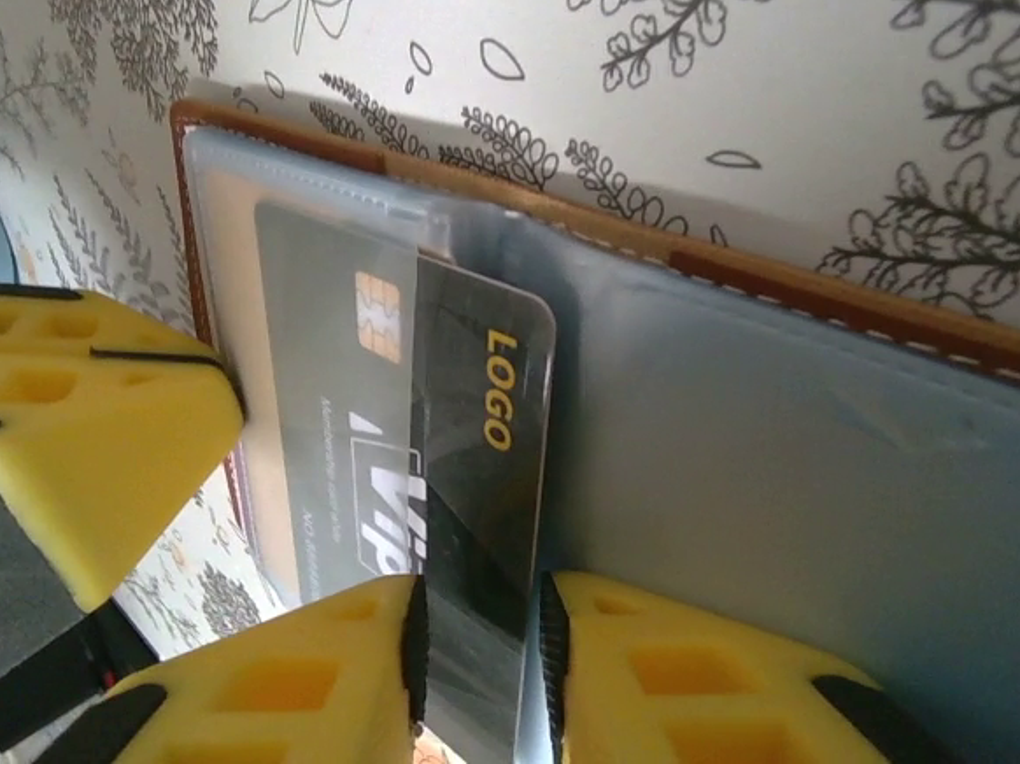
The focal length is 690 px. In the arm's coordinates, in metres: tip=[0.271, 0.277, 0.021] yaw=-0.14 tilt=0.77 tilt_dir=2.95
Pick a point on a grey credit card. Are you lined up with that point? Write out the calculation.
Grey credit card: at (412, 361)
Spot straight below the gripper: (494, 597)
Gap right in the picture ≈ -0.014 m
Gap up in the picture ≈ 0.031 m
Picture right, in the arm's axes = (cos(yaw), sin(yaw)) = (cos(-0.14), sin(-0.14)) = (0.990, -0.140)
Picture up, in the arm's axes = (-sin(yaw), cos(yaw)) = (0.140, 0.990)
Move = gap right × picture right + gap up × picture up = -0.014 × (0.990, -0.140) + 0.031 × (0.140, 0.990) = (-0.010, 0.033) m
New position = tip + move = (0.271, 0.277) + (-0.010, 0.033) = (0.261, 0.310) m
Distance to move = √((-0.010)² + 0.033²) = 0.034 m
Lined up (within 0.02 m)? 0.034 ≥ 0.02, so no
